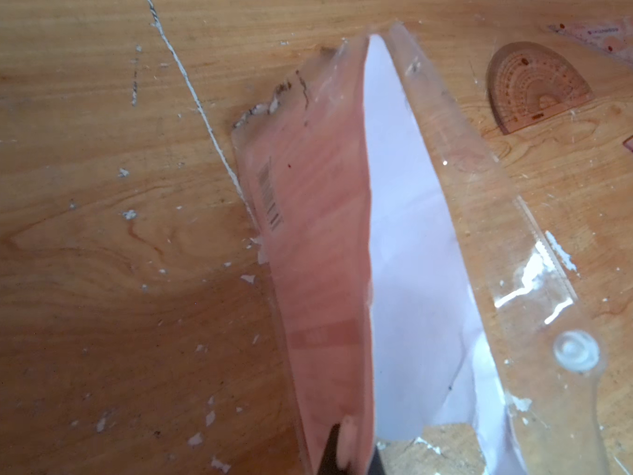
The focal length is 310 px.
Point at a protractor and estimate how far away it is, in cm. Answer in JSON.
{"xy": [535, 86], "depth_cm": 22.0}
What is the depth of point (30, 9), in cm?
14.1
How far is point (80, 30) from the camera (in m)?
0.145
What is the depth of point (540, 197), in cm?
19.7
